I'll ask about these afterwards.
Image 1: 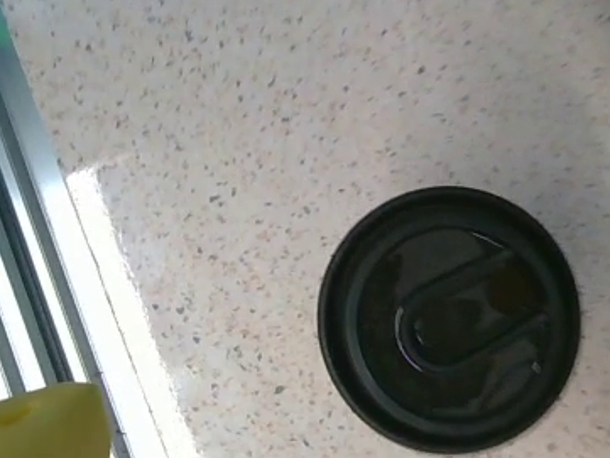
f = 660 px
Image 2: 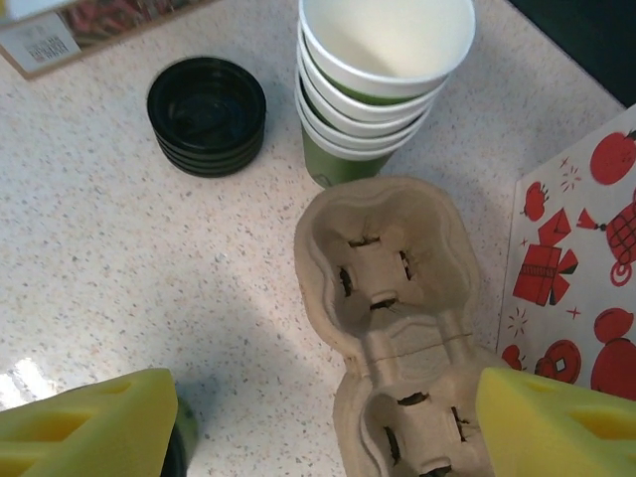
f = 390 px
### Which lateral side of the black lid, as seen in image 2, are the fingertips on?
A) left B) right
B)

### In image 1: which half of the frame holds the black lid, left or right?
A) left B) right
B)

